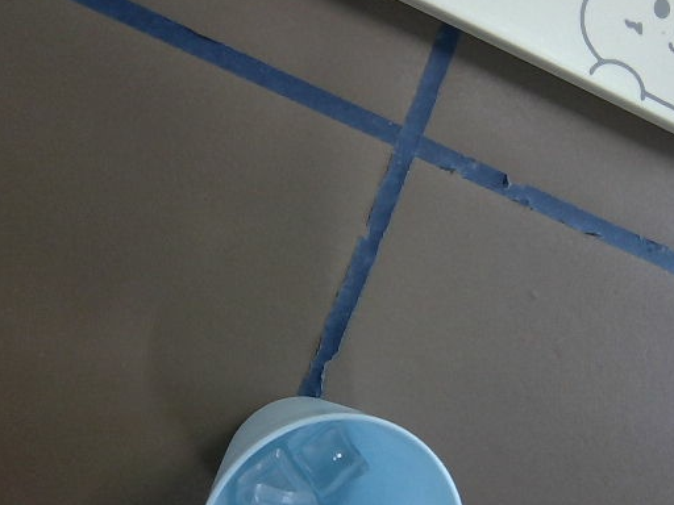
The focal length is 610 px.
From the viewpoint of this photo, the spot at (450,308) is 26.5 centimetres away.
The distance between the lens and the spot at (23,504) is 22.8 centimetres.
Relative to the camera, the spot at (119,104) sits at a depth of 24.3 centimetres.
Seen from the camera, the spot at (107,69) lies at a depth of 24.3 centimetres.
Measured in 3D, the distance from the spot at (267,255) to the spot at (23,504) is 13.0 centimetres.
